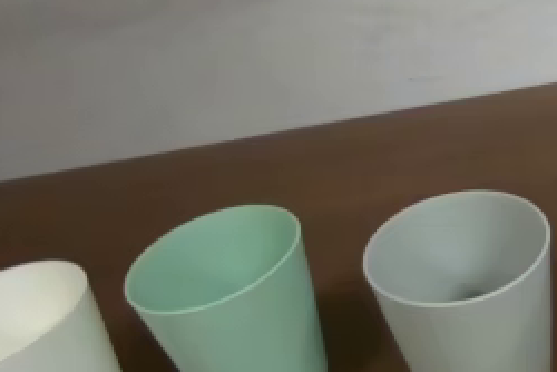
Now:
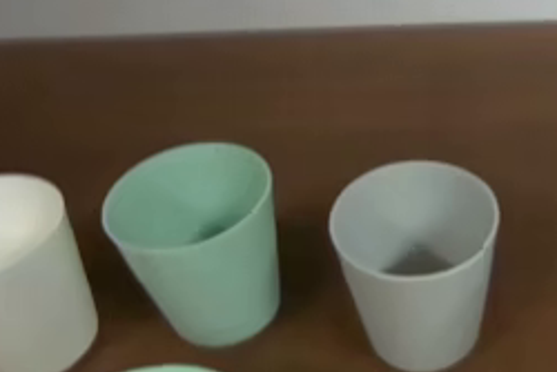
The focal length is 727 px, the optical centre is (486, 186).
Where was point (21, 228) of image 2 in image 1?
[47, 315]
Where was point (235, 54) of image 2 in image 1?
[278, 150]
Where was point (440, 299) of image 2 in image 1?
[493, 331]
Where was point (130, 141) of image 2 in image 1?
hidden
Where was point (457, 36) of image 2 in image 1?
[499, 103]
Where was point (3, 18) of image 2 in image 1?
[59, 148]
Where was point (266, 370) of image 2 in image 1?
out of view
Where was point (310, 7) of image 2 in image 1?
[349, 96]
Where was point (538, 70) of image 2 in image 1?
out of view
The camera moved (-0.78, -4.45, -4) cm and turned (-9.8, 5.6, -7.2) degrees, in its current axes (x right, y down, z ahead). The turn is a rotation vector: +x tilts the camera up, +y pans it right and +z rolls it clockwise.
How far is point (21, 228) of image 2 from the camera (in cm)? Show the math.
Same point in image 1: (47, 315)
Lens distortion: too large to triangulate
Estimated depth ≈ 36.3 cm
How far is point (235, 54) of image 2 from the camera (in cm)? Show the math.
Same point in image 1: (278, 150)
Lens distortion: small
Without the rotation = (278, 150) rotated by (9.8, -5.6, 7.2) degrees = (207, -13)
Parallax in y = -13 - 54 = -67 px
Pixels from centre = -13 - 186 = -199 px
Depth = (focal length * move down - pixels from centre * move ahead) / parallax = (727 * (-4.45) - (-199) * (-4)) / (-67) = (-3235.15 - 796) / (-67) = -4031.15 / (-67) = 60.2 cm
